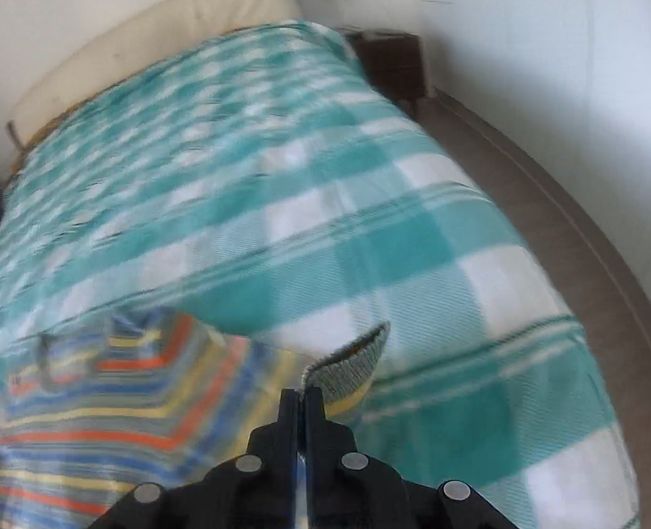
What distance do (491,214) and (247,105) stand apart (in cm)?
72.6

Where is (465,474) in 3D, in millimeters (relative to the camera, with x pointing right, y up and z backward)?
(97, -133, -168)

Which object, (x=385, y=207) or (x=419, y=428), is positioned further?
(x=385, y=207)

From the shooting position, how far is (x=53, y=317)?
382 mm

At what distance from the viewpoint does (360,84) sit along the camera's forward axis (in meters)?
0.67

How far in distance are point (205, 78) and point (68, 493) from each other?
1274 millimetres

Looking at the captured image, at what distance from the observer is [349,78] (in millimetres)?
725

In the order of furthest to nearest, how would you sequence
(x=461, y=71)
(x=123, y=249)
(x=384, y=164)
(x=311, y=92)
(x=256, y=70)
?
(x=461, y=71) → (x=256, y=70) → (x=311, y=92) → (x=123, y=249) → (x=384, y=164)

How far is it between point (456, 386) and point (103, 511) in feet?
1.07

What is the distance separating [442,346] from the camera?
225mm

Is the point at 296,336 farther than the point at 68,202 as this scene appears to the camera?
No

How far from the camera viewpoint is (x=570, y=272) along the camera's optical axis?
761 mm

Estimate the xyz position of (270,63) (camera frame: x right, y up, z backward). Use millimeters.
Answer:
(-176, 731, -1002)

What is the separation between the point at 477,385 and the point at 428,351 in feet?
0.15

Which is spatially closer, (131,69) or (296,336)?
(296,336)

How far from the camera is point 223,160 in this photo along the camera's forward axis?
1.841 feet

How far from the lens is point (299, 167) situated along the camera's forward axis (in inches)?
17.81

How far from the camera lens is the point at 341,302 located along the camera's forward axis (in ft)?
0.92

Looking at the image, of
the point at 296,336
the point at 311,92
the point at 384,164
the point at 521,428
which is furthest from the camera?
the point at 311,92

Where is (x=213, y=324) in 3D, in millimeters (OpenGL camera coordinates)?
(-111, -58, -305)

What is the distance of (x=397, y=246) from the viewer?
0.973 feet

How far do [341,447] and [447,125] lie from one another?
159.9 cm

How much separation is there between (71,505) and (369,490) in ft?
1.11
